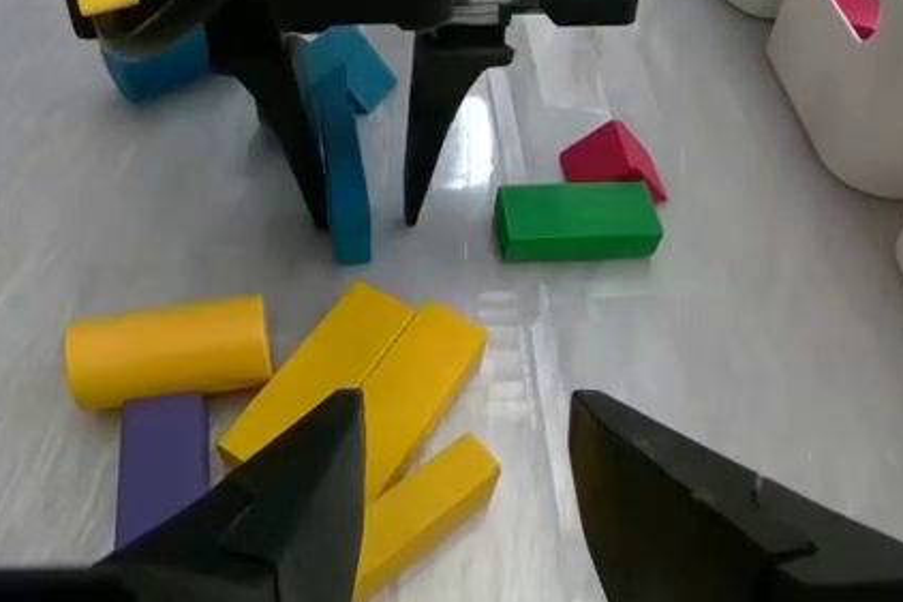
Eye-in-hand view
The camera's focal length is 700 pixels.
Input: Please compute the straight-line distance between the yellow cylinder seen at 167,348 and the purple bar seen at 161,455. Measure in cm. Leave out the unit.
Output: 3.2
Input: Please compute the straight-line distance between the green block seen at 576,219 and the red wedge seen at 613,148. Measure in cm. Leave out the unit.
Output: 4.3
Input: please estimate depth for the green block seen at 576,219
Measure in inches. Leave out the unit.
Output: 10.5
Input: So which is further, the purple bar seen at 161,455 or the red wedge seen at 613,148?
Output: red wedge
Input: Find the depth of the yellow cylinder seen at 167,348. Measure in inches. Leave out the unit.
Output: 8.4
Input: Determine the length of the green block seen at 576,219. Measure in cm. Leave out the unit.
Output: 6.4
